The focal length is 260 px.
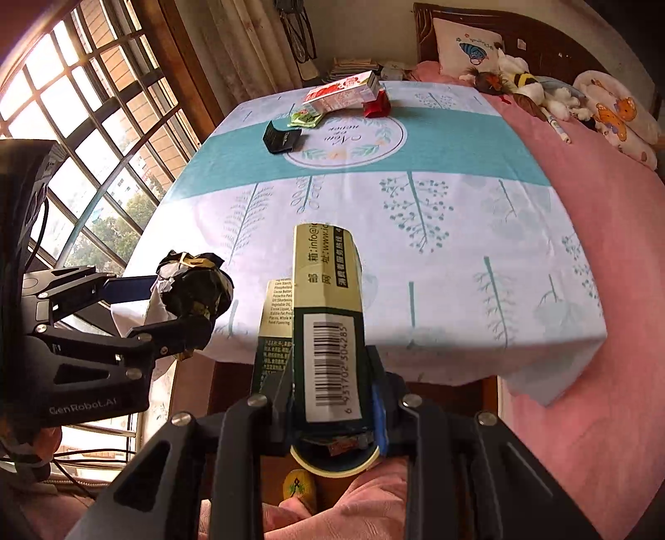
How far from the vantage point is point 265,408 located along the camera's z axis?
72 mm

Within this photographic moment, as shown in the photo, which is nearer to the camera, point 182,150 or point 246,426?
point 246,426

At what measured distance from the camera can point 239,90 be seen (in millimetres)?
734

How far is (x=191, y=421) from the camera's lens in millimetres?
61

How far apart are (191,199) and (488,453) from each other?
0.453 metres

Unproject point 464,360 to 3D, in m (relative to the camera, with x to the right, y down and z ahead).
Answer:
(0.116, 0.066, 0.198)

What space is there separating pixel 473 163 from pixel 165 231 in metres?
0.470

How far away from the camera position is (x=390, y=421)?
6.9 centimetres

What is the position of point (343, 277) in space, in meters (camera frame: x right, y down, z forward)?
(0.005, -0.004, 0.110)

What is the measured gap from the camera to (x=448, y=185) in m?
0.270

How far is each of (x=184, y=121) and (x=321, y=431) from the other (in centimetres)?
106.3

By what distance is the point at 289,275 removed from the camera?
24.7 cm

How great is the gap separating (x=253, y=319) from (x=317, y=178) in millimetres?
197

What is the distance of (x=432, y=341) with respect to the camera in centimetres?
19.3

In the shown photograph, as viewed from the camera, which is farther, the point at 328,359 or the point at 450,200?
the point at 450,200

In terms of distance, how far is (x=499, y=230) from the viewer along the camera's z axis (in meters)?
0.229

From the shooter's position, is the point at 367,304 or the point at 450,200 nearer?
the point at 367,304
